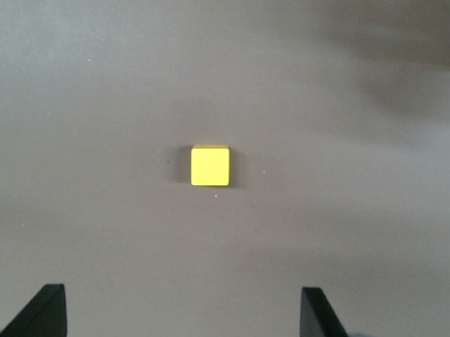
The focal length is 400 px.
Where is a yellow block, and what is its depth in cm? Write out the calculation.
Pixel: (209, 159)
Edges: (210, 145), (210, 185)
Size in pixels = 185 - 145 = 40 px
Actual size ≈ 5.4 cm
Depth = focal length · actual size / size in pixels = 400 · 5.4 / 40 = 54.0 cm
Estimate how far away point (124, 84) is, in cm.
56.3
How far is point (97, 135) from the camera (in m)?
0.57
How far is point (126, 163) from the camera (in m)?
0.58
